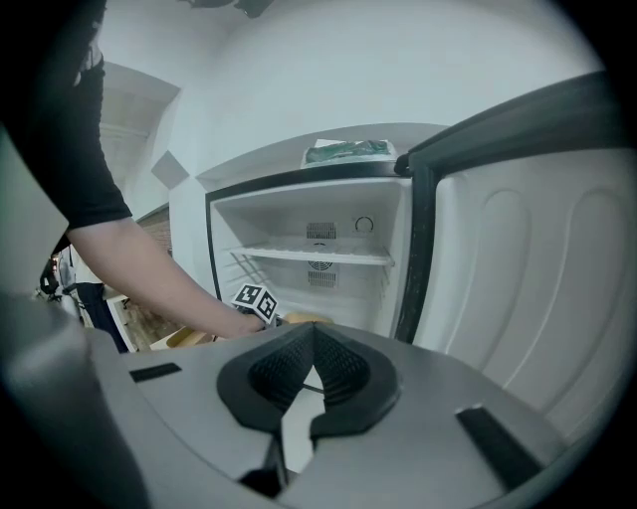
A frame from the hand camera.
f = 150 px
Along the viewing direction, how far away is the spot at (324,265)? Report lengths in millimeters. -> 434 mm
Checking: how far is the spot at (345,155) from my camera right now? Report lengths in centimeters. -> 22.3 cm
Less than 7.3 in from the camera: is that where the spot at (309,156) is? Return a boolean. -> False
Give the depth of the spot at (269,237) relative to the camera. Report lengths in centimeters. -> 47.9 cm
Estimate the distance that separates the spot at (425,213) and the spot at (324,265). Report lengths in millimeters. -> 338 mm
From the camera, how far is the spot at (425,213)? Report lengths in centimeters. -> 11.2 cm
